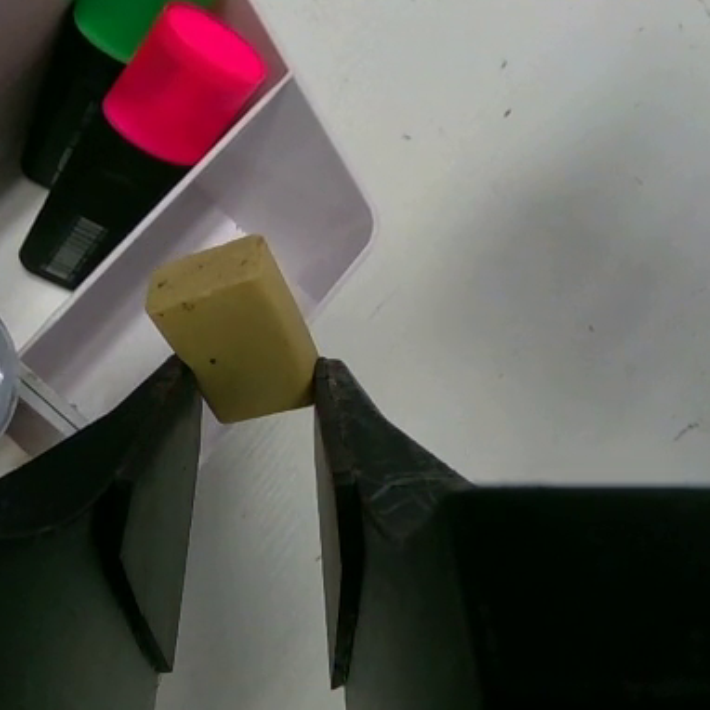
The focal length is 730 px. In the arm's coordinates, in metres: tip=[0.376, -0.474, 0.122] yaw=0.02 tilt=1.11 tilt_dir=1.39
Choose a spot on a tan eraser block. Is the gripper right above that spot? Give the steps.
Tan eraser block: at (220, 303)
Where the gripper would land: (257, 373)
Error right in the picture ≈ -0.015 m
Error up in the picture ≈ 0.010 m
Picture right, in the arm's axes = (cos(yaw), sin(yaw)) = (cos(0.02), sin(0.02)) = (1.000, 0.020)
Picture up, in the arm's axes = (-sin(yaw), cos(yaw)) = (-0.020, 1.000)
Move = error right * picture right + error up * picture up = -0.015 * (1.000, 0.020) + 0.010 * (-0.020, 1.000) = (-0.015, 0.010) m
Target = tip + move = (0.376, -0.474) + (-0.015, 0.010) = (0.361, -0.464) m
Distance to move = sqrt((-0.015)^2 + 0.010^2) = 0.018 m
Lined up (within 0.02 m)? 0.018 < 0.02, so yes
